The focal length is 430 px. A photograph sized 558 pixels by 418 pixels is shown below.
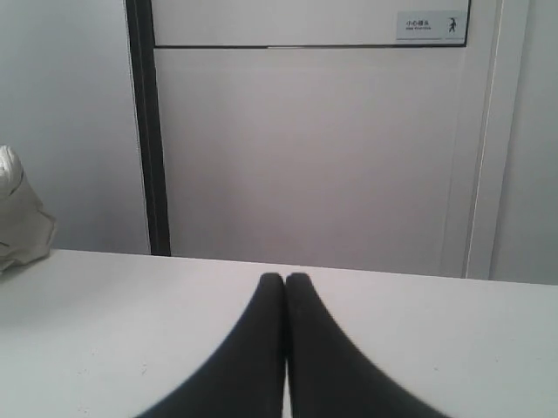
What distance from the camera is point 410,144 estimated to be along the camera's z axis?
40.53 inches

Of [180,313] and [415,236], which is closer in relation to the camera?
[180,313]

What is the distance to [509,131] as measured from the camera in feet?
3.28

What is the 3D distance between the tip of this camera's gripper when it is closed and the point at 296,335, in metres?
0.04

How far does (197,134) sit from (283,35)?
1.036 feet

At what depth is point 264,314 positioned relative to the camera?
0.298ft

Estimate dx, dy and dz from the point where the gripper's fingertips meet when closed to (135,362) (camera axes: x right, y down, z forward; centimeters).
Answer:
(-16.4, 16.6, 37.5)

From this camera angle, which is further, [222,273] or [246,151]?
[246,151]

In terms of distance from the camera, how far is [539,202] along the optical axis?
1.04 meters

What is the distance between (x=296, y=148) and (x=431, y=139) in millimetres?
319

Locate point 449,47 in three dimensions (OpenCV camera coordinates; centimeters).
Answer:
(38.3, -31.8, 96.5)

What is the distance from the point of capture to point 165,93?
1.06 metres

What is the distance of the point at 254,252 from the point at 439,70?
63.7 cm

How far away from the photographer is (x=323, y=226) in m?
1.11

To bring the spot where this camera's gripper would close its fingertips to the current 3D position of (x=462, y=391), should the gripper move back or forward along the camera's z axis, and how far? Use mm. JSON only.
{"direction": "forward", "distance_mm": 325}

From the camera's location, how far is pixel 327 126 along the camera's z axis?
103.6 centimetres

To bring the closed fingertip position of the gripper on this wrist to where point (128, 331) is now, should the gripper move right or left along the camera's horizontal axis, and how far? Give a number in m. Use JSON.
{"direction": "left", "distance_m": 0.192}

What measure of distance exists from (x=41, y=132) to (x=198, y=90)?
1.246 ft

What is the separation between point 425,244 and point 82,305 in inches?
31.87

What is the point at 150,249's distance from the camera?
1.06 metres

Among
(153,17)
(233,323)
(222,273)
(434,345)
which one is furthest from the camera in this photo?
(153,17)

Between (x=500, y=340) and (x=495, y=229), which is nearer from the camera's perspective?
(x=500, y=340)

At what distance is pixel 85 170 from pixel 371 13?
2.487 feet

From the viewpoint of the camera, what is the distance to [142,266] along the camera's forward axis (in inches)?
29.32

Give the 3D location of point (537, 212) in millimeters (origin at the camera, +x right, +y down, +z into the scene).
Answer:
(626, 54, 1045)

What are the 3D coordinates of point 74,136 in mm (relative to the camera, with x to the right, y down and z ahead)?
(-476, -125, 1014)

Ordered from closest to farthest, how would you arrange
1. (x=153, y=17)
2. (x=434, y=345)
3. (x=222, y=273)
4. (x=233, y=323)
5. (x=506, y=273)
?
(x=434, y=345)
(x=233, y=323)
(x=222, y=273)
(x=153, y=17)
(x=506, y=273)
